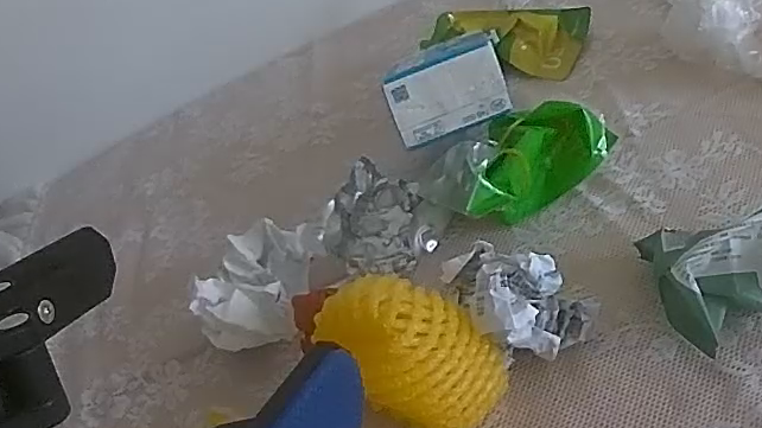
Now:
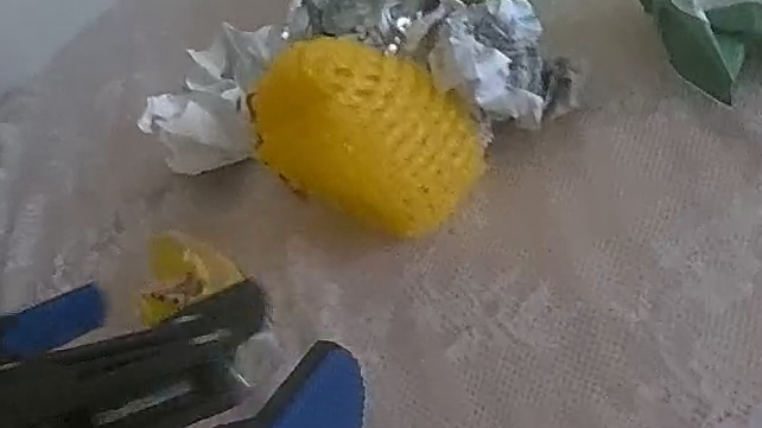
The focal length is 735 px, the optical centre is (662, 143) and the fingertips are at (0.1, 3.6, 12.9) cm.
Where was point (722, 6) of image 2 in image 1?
[710, 275]
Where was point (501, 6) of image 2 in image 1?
[530, 262]
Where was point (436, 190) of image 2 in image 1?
[472, 409]
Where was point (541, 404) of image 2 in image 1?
out of view
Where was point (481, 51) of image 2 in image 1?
[515, 302]
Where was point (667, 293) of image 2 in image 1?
out of view
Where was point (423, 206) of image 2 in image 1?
[459, 420]
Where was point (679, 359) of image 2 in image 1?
out of view
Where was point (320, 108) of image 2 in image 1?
[383, 346]
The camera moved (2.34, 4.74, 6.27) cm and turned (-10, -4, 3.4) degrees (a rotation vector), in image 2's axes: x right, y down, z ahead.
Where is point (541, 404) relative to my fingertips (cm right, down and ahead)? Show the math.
Same point in image 1: out of view, so can't triangulate
Estimated depth: about 21.4 cm
Right of the camera: about -3.7 cm
Down from the camera: about 8.1 cm
Offset = (right, down, depth) - fingertips = (-3.7, 8.1, 21.4) - (0.1, 3.6, 12.9) = (-3.8, 4.5, 8.5) cm
If I closed now, would that point be between the fingertips? no
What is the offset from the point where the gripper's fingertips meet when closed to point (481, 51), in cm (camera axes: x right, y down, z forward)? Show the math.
Same point in image 1: (515, 302)
Lens distortion: too large to triangulate
Estimated depth: about 24.0 cm
Right of the camera: about -6.1 cm
Down from the camera: about -3.1 cm
Offset = (right, down, depth) - fingertips = (-6.1, -3.1, 24.0) - (0.1, 3.6, 12.9) = (-6.2, -6.7, 11.1) cm
If I closed now, would that point be between the fingertips? no
